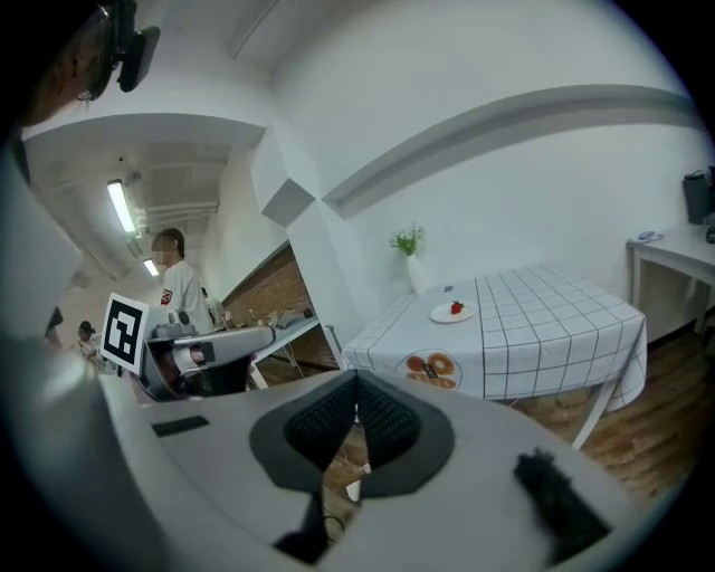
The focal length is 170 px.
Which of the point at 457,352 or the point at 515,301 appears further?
the point at 515,301

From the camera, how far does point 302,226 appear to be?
84.8 centimetres

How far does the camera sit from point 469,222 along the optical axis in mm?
596

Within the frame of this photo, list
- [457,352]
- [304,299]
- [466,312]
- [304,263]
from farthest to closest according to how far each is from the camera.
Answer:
[304,299]
[304,263]
[466,312]
[457,352]

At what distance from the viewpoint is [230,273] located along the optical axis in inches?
73.66

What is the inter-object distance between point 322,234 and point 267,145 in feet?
1.951

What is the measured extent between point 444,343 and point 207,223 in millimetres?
3276

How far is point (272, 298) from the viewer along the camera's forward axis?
1.678m

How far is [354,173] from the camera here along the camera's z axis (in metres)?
0.750

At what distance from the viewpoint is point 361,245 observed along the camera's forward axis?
0.886 meters

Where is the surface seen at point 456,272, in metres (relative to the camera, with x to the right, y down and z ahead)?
(0.431, -0.053, 0.682)

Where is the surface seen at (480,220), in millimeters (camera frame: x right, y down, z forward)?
(493, -256, 570)

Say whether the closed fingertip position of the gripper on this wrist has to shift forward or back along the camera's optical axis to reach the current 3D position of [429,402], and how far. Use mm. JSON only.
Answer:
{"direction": "back", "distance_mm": 42}

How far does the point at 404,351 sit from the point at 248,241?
5.450 ft

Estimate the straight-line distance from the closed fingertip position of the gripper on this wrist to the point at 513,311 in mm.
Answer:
496

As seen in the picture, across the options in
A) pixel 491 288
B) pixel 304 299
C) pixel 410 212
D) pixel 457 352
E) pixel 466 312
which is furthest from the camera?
pixel 304 299

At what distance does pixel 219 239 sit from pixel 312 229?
6.322 feet

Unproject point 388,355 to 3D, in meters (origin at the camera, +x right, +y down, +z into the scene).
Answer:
(0.077, 0.187, 0.415)

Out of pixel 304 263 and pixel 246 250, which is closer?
pixel 304 263

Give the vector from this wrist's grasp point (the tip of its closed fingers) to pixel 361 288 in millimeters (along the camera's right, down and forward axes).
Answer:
(23, -26, 862)

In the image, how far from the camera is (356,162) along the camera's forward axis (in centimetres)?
66.2

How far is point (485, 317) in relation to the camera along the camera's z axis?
394 mm

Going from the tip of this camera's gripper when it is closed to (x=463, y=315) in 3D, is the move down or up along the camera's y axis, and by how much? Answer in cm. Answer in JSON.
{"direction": "down", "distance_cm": 4.2}

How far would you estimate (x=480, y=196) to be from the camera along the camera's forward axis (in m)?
0.540

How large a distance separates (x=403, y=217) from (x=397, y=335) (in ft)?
1.732

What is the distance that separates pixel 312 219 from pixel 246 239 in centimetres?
103.6
